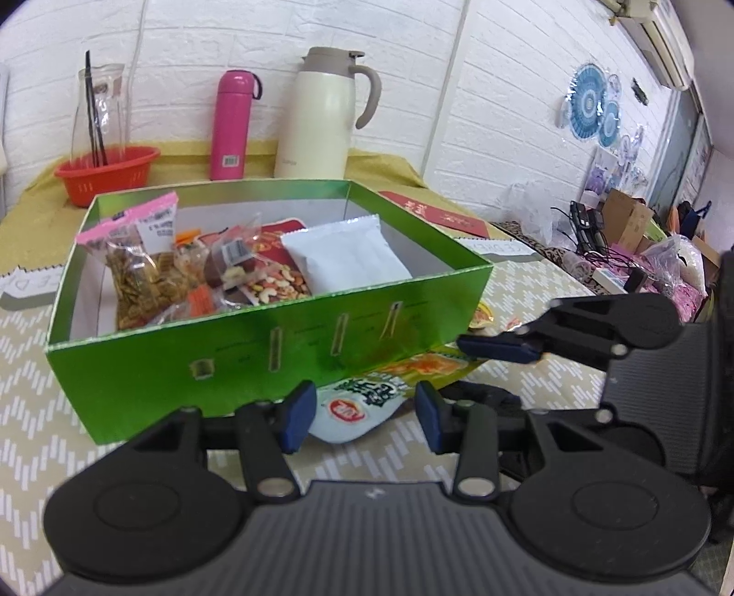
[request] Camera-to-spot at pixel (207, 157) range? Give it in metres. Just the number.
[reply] 0.529
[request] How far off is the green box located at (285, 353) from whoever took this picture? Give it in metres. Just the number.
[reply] 0.166
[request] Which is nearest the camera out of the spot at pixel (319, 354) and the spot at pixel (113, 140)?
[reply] spot at pixel (319, 354)
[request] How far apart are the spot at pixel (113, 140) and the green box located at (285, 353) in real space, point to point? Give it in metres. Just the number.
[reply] 0.486
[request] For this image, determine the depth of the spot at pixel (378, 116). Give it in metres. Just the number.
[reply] 0.663
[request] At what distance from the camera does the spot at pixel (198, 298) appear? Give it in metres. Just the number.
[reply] 0.177
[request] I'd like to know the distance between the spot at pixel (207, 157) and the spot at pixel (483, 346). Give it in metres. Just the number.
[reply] 0.581
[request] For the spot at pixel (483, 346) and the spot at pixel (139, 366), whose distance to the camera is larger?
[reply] spot at pixel (483, 346)
